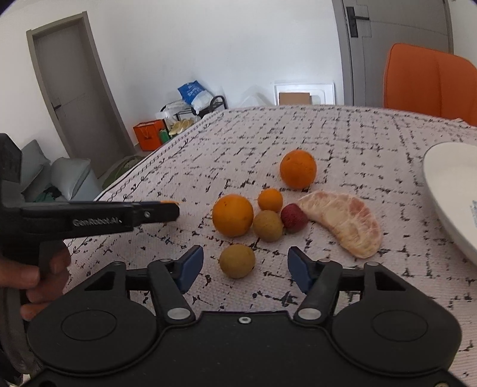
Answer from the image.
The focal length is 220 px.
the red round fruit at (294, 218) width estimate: 1.9cm
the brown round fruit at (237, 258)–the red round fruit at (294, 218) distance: 5.8cm
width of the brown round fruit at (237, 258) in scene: 2.8cm
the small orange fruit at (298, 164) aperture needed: 3.9cm
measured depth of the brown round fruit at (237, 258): 16.0cm
